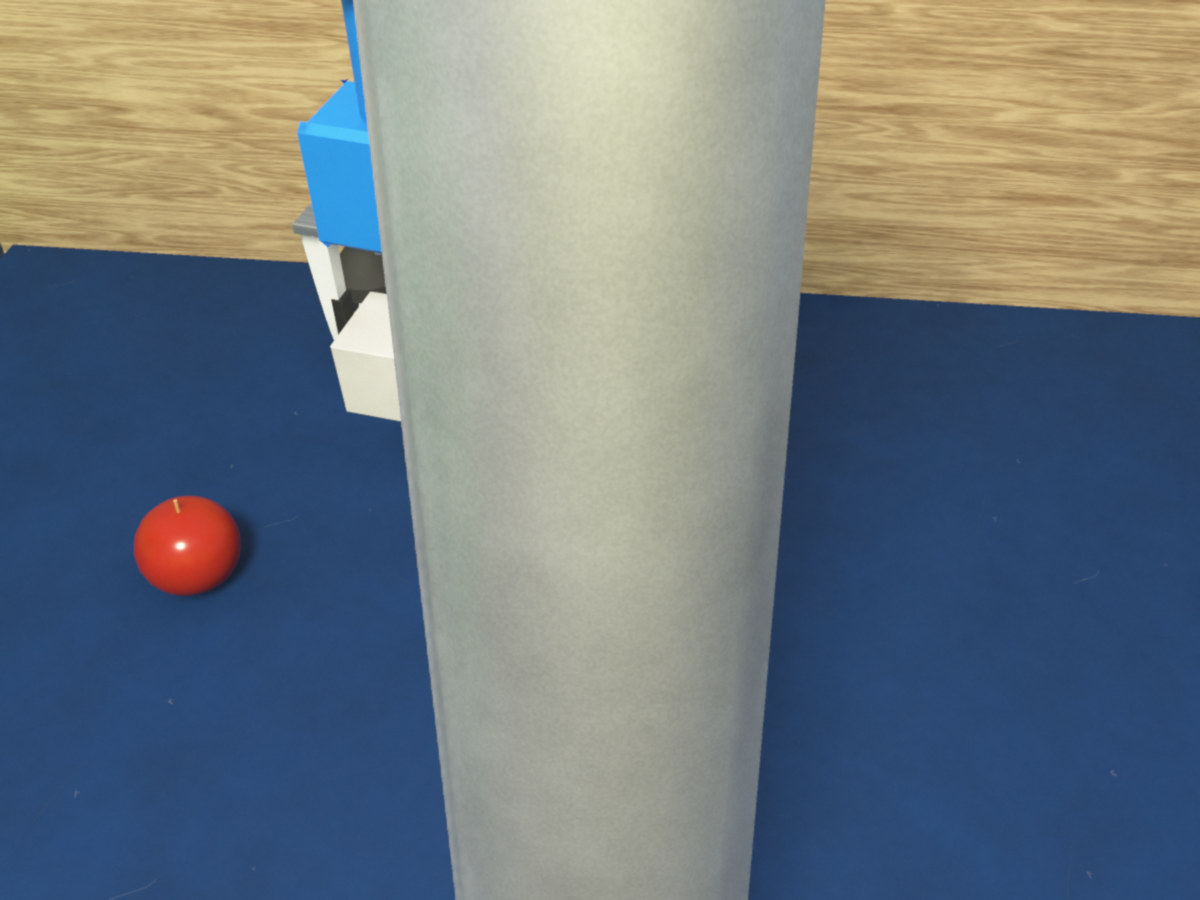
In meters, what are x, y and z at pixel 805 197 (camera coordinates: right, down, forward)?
(0.033, -0.041, 0.189)

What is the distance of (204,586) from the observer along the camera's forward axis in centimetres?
79.7

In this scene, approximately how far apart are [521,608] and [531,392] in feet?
0.146

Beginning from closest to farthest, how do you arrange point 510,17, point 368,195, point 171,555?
point 510,17 → point 368,195 → point 171,555

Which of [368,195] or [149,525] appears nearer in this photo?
[368,195]

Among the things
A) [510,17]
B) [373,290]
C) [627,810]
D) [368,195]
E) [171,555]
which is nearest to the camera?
[510,17]

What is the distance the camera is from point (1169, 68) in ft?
3.194

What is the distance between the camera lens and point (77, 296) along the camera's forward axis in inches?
43.34

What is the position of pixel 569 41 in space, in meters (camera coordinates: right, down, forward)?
(-0.004, -0.054, 0.154)

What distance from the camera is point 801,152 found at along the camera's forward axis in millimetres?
183

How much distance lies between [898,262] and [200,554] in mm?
683

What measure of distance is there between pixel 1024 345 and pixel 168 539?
0.756 metres

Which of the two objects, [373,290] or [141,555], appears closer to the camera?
[141,555]

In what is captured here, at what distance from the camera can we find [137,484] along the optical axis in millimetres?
905

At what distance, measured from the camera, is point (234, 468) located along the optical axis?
3.025 ft

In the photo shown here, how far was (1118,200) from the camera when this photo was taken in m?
1.052

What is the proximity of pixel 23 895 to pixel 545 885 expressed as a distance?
1.734 feet

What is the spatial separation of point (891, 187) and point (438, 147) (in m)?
0.956

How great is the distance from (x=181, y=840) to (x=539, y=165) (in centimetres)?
62.2

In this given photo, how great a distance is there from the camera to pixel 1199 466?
0.954 metres

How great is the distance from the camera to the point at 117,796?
2.287 feet

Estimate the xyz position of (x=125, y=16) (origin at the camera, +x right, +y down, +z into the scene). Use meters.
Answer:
(-0.408, -0.372, 1.010)

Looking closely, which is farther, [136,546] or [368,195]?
[136,546]
